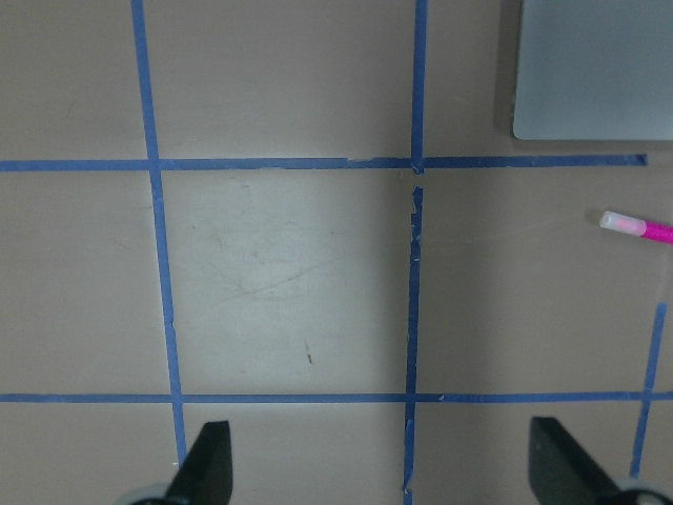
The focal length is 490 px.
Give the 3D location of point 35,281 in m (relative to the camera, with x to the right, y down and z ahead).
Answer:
(-0.299, 0.029, 0.474)

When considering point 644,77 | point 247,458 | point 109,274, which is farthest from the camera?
point 247,458

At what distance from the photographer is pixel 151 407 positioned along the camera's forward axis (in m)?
0.506

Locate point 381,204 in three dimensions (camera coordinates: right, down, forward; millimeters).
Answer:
(37, -43, 448)

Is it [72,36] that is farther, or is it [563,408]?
[563,408]

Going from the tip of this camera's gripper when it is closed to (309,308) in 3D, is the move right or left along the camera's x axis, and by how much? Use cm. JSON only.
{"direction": "left", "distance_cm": 4.3}

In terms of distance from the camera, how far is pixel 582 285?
1.524 feet

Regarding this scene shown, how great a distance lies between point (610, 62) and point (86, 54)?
44.8cm

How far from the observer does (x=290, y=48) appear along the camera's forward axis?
416 mm

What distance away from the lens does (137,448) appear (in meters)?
0.519

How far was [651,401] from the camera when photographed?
19.48 inches

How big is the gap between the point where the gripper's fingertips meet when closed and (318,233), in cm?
30.7

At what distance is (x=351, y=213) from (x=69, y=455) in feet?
1.321

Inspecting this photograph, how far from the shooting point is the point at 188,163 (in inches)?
17.41

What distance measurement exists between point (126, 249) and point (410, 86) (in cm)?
30.3

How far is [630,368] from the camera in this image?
1.594ft

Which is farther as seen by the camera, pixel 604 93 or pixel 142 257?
pixel 142 257

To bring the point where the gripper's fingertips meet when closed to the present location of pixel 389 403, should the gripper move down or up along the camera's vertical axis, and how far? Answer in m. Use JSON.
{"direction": "down", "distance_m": 0.098}

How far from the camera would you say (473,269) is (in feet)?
1.517

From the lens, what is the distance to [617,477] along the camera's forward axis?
518 millimetres

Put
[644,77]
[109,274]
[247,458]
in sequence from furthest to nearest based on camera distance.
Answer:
[247,458] → [109,274] → [644,77]

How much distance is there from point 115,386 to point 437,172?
38.8 centimetres

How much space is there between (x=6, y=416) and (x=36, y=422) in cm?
3.1

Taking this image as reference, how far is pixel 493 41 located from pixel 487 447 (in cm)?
39.7

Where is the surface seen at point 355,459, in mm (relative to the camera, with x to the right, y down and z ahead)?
(16, 221, 518)

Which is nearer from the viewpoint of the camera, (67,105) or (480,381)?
(67,105)

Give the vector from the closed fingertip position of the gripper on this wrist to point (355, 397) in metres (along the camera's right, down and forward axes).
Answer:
(0.003, 0.091, 0.338)
